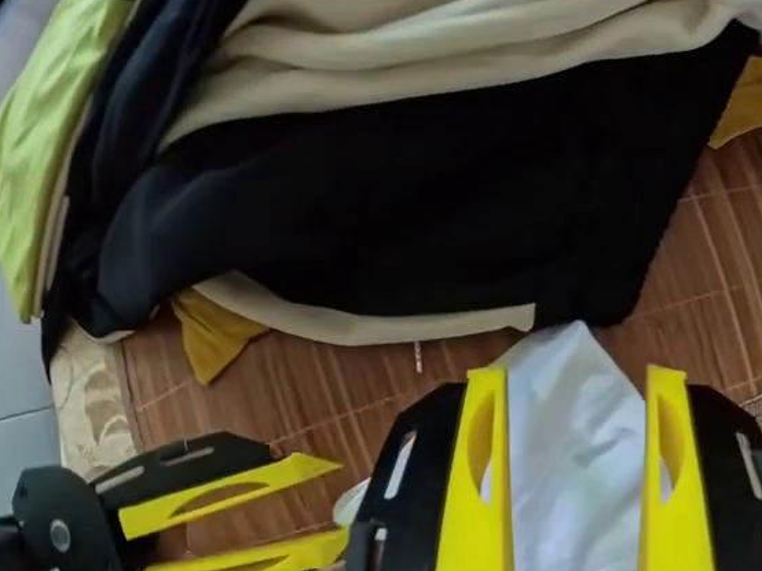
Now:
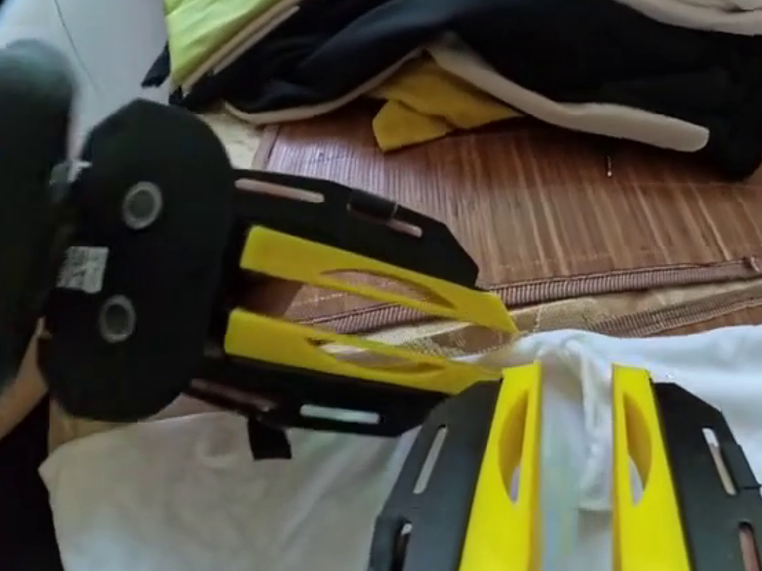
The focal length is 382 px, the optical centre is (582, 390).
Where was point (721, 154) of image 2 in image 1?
[562, 321]
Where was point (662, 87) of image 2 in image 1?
[447, 249]
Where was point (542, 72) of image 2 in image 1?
[283, 286]
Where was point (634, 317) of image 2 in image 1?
hidden
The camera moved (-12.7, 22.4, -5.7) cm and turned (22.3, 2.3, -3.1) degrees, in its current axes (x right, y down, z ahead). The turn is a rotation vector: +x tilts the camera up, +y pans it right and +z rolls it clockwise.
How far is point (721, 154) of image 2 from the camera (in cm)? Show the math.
Same point in image 1: (562, 321)
Lens distortion: too large to triangulate
Depth by eye ≈ 25.5 cm
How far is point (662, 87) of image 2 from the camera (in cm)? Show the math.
Same point in image 1: (447, 249)
Lens distortion: too large to triangulate
Depth by eye ≈ 23.1 cm
